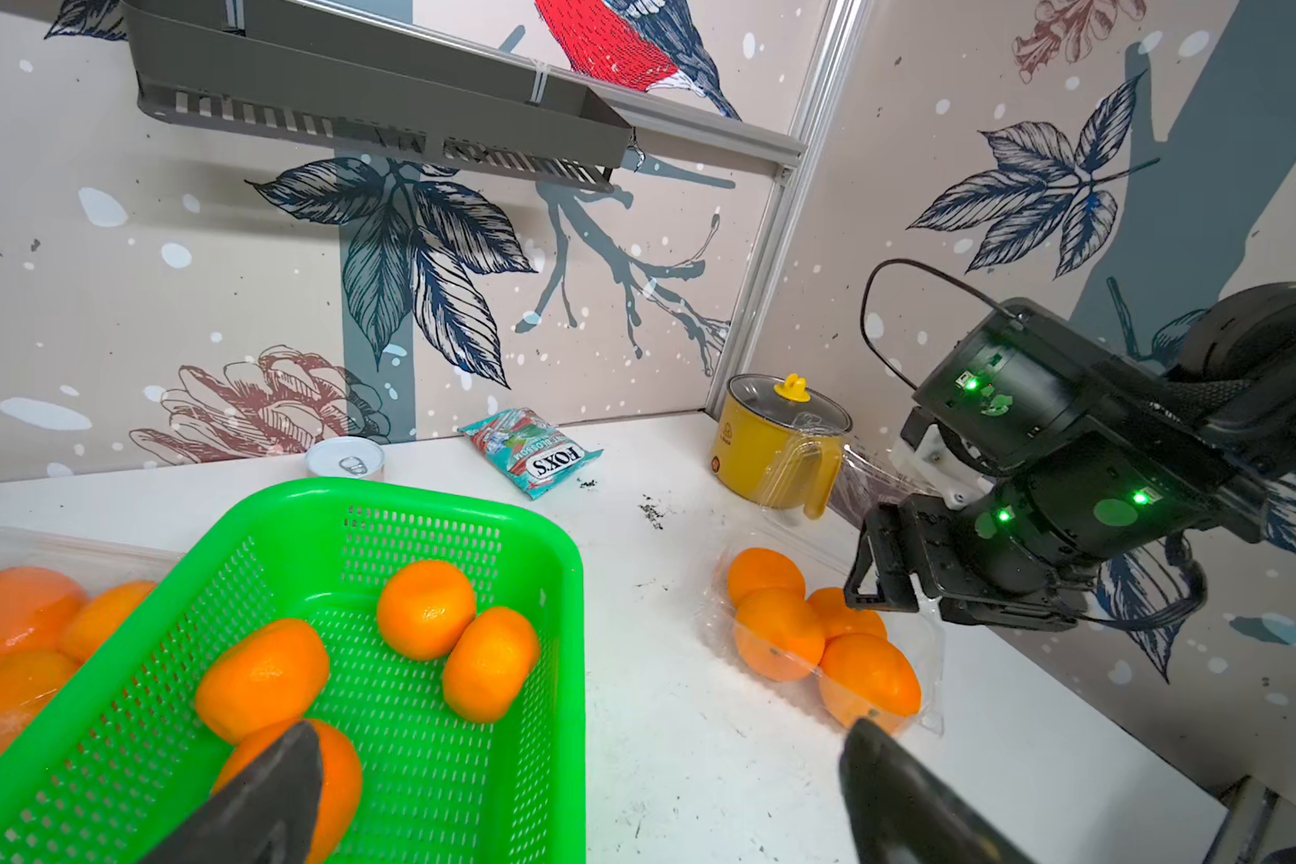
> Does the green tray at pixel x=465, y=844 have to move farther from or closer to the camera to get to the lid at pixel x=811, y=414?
Farther.
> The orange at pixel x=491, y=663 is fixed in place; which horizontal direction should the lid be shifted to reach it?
Left.
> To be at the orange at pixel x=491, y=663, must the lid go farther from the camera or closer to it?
Closer.
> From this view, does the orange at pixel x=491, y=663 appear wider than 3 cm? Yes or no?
Yes.
